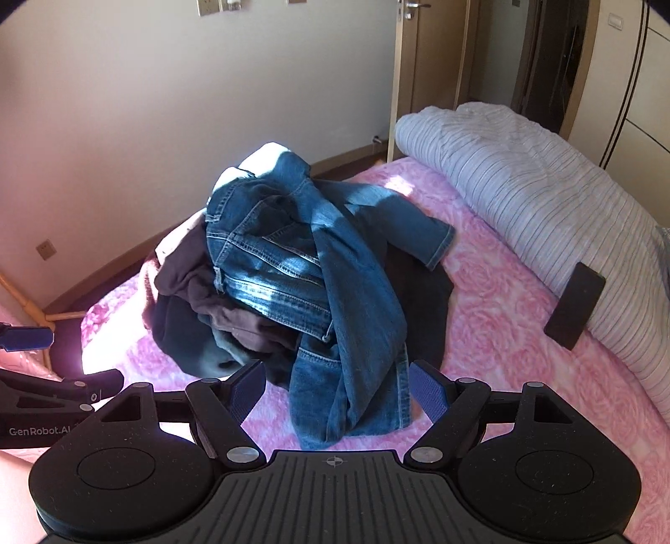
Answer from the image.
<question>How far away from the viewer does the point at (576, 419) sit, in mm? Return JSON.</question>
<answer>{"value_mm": 60}</answer>
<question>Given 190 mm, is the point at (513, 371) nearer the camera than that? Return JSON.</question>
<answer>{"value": false}</answer>
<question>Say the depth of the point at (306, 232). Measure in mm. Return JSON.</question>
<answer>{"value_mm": 490}</answer>
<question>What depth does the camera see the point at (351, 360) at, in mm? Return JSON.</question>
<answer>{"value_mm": 387}</answer>
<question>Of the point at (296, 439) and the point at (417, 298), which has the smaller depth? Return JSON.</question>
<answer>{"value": "point at (296, 439)"}</answer>
